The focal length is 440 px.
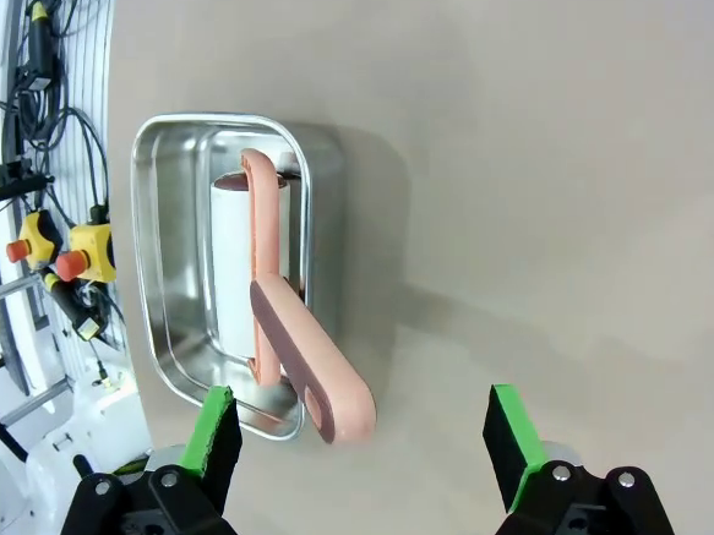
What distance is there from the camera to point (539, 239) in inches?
8.28

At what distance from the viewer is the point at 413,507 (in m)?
0.30

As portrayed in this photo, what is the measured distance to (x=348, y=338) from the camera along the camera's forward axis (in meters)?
0.28

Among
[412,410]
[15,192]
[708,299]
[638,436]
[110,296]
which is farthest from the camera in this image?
[110,296]

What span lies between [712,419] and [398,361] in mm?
199

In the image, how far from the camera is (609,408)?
0.21 metres

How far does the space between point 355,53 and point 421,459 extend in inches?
10.23

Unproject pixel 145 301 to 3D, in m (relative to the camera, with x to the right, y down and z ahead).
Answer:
(-0.140, 0.022, 0.271)

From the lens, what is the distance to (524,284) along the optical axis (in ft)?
0.72

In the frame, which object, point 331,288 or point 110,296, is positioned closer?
point 331,288

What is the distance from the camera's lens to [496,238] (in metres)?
0.22

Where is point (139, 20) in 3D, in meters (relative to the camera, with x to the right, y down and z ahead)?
(-0.172, -0.195, 0.283)

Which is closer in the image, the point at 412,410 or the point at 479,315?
the point at 479,315

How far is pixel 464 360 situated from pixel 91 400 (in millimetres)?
648

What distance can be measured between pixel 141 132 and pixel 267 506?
0.35 metres

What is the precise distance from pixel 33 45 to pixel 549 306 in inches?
31.20

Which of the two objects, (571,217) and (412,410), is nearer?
(571,217)

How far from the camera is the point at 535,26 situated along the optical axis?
0.18m

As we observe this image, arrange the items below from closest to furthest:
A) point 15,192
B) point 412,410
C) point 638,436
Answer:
point 638,436
point 412,410
point 15,192

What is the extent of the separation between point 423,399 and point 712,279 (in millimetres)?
185

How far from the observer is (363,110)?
0.23 meters

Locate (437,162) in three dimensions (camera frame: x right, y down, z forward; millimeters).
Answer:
(41, -55, 223)

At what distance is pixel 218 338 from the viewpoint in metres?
0.32
